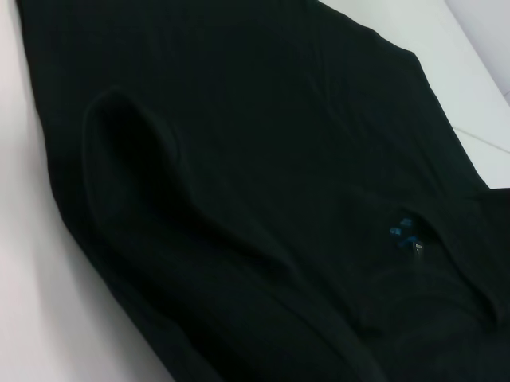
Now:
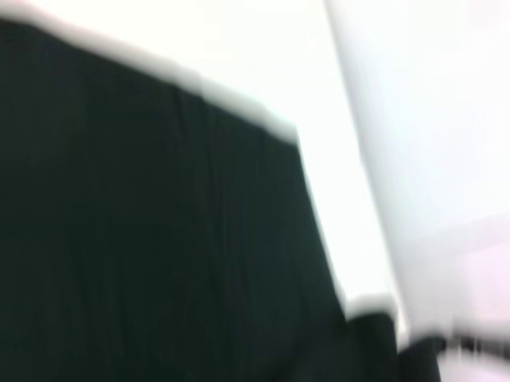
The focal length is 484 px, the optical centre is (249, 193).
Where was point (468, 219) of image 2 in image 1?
out of view
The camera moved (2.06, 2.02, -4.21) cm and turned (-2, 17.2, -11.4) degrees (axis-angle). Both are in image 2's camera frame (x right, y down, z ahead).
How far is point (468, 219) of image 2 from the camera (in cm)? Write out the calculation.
Same point in image 1: out of view, so can't triangulate
Depth ~ 69.6 cm
